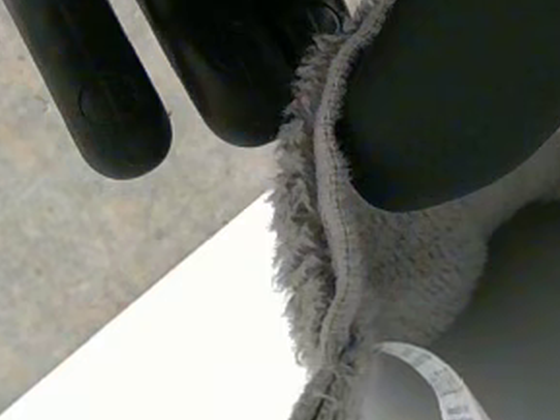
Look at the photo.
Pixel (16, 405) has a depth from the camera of 61cm.
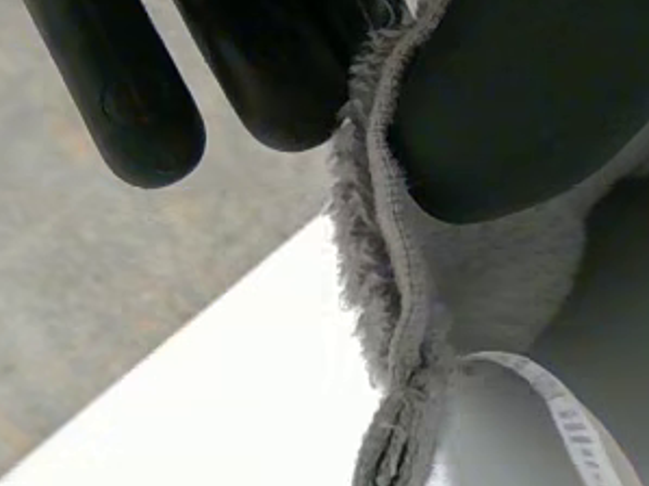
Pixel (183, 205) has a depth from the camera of 63cm.
